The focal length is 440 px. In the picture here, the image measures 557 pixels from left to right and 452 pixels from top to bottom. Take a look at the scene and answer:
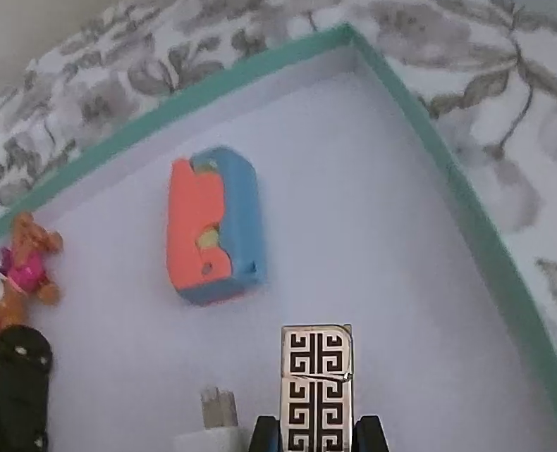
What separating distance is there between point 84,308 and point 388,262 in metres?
0.155

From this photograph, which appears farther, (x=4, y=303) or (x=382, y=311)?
(x=4, y=303)

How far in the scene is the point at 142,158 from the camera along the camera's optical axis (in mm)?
240

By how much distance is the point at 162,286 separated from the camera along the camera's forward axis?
198mm

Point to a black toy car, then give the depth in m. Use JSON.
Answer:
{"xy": [21, 390], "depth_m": 0.180}

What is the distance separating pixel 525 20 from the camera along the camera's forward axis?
0.696ft

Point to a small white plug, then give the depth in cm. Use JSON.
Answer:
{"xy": [217, 411], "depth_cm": 13.2}

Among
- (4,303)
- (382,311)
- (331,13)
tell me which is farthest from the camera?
(331,13)

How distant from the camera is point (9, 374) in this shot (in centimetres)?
17.9

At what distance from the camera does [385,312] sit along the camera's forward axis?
15.6 centimetres

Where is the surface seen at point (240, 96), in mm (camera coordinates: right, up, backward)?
(-21, 70, -226)

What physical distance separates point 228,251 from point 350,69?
0.123 metres

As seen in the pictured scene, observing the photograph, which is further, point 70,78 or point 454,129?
point 70,78

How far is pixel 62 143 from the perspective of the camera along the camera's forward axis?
302mm

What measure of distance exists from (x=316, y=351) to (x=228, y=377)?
0.063 metres

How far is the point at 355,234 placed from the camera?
0.577ft

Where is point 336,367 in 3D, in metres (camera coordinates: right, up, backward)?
(0.016, -0.038, -0.113)

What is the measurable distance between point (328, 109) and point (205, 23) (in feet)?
0.523

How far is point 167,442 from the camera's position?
0.524ft
